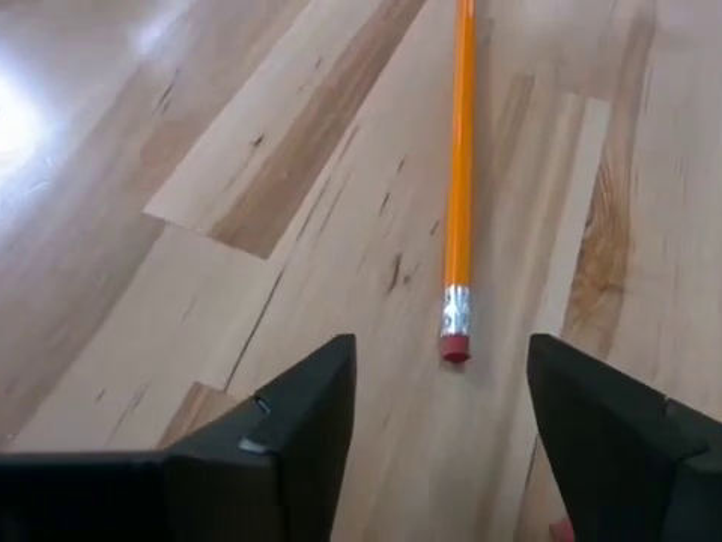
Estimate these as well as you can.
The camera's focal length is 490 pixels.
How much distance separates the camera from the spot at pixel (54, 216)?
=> 0.149 metres
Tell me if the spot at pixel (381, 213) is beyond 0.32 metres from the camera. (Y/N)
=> N
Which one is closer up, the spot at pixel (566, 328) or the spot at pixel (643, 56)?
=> The spot at pixel (566, 328)
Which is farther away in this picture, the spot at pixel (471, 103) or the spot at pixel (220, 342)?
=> The spot at pixel (471, 103)
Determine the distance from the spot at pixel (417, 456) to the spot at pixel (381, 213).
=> 0.071 metres
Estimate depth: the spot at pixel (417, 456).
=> 0.114 metres
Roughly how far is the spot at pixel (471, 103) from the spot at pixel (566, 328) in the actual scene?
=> 0.088 metres
